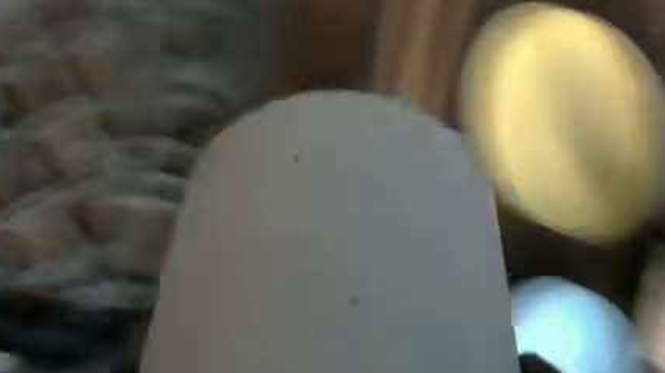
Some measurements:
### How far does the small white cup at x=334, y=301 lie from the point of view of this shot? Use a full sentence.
The camera sees the small white cup at x=334, y=301 at a depth of 72 millimeters.

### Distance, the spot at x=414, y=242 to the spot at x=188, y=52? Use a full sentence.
A straight line from the spot at x=414, y=242 to the spot at x=188, y=52 would be 276 millimeters long.

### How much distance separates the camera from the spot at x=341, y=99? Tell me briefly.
The spot at x=341, y=99 sits 97 millimeters from the camera.

